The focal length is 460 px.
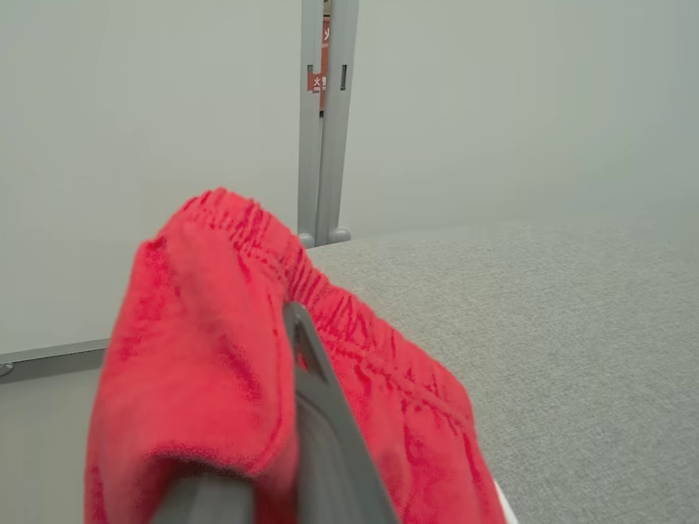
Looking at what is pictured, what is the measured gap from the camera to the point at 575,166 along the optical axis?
36.64 inches

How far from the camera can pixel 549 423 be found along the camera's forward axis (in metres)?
0.287

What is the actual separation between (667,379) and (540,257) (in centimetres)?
16.3

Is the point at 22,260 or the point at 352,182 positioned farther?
the point at 352,182

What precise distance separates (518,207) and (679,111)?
342mm

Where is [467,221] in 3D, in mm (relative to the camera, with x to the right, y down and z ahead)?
(213, -73, 902)

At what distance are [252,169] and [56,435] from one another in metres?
0.516

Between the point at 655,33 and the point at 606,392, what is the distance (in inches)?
30.94

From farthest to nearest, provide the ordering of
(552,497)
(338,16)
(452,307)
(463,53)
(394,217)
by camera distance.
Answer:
(394,217), (463,53), (338,16), (452,307), (552,497)

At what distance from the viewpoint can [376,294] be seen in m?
0.400

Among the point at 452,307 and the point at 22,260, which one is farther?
the point at 22,260

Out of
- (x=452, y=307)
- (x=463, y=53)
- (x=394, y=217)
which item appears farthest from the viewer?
(x=394, y=217)

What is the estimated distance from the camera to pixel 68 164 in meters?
0.575

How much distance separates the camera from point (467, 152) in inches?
32.54

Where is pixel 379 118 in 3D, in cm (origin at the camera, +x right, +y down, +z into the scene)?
(4.4, -22.2, 73.7)

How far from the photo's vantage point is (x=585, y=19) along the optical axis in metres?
0.787

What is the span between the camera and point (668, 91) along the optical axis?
92.3 centimetres

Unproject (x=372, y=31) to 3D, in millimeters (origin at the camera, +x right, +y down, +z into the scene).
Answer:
(31, -326, 668)

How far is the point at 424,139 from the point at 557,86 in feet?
0.792

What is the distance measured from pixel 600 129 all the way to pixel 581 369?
2.358ft

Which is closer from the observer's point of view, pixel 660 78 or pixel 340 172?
pixel 340 172

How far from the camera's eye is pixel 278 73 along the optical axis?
2.114 feet

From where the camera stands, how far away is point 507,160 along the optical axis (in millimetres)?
867
